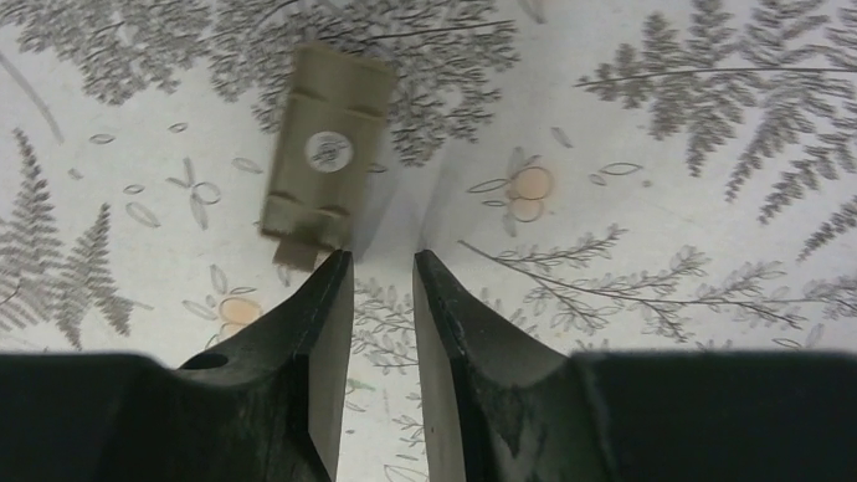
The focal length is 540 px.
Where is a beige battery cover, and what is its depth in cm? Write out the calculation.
Position in the image: (334, 121)
Endpoints: (278, 138), (373, 158)
Apparent size = √((373 - 278)² + (158 - 138)²) = 97 px
Real size ≈ 2.4 cm
Depth = focal length · real size / apparent size = 540 · 2.4 / 97 = 13.4 cm
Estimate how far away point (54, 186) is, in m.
0.146
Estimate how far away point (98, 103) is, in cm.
13.3
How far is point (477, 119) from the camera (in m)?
0.130
